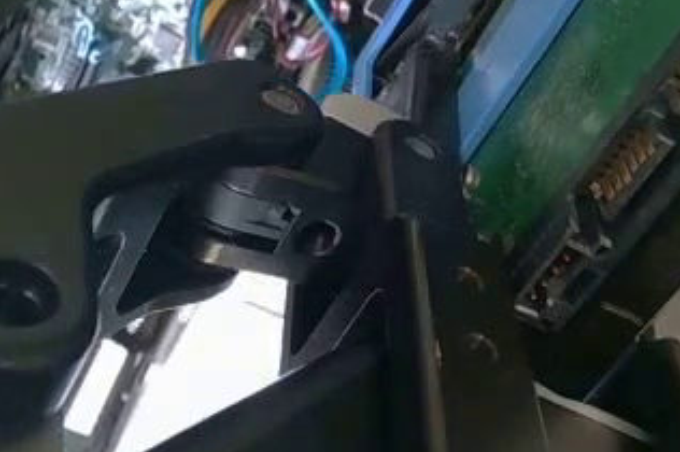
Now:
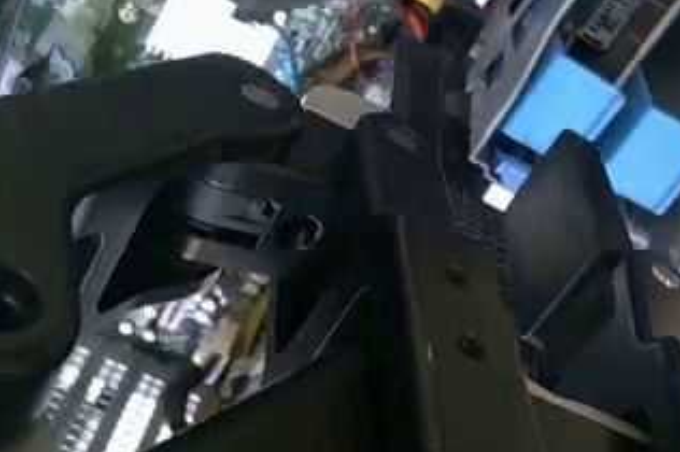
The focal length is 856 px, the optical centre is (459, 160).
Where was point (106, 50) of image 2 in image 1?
out of view
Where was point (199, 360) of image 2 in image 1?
hidden
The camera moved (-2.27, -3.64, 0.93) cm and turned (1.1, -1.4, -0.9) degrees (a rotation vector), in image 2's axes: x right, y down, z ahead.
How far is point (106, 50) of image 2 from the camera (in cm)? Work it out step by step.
Same point in image 1: out of view, so can't triangulate
Depth ≈ 36.1 cm
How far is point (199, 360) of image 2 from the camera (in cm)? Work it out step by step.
Same point in image 1: hidden, so can't triangulate
Depth ≈ 43.4 cm
